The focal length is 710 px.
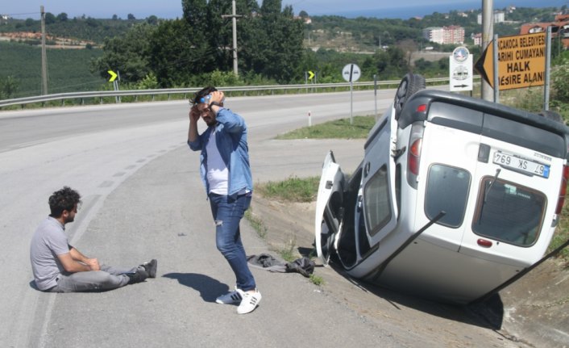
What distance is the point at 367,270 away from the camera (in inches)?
310

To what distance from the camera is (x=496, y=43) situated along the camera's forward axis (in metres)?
11.3

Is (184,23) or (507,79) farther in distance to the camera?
(184,23)

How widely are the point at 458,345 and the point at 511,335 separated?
1847mm

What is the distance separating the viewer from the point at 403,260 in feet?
23.7

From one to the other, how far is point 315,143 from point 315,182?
724 centimetres

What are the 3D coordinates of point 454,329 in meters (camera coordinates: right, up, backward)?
(1.81, -1.65, -7.58)

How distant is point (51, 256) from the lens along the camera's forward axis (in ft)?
21.4

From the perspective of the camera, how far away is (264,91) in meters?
47.0

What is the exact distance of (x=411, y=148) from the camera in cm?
680

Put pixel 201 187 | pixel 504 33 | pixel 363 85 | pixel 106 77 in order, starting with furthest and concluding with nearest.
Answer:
pixel 106 77 → pixel 363 85 → pixel 504 33 → pixel 201 187

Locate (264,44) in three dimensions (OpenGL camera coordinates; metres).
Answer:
(-1.93, 12.68, -69.44)

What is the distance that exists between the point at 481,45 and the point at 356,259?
8455mm

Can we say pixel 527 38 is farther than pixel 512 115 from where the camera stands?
Yes

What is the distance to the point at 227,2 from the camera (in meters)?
63.8

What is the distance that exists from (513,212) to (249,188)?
102 inches

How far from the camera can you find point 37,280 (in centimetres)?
656

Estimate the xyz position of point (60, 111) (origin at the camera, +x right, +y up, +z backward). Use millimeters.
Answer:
(-9904, 2784, -31453)

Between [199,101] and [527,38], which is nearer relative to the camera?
[199,101]

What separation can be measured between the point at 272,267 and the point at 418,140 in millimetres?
2066

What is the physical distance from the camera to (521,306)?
891 cm

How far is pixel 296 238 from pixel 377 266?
294 cm

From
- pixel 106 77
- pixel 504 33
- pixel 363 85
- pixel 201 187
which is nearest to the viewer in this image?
pixel 201 187
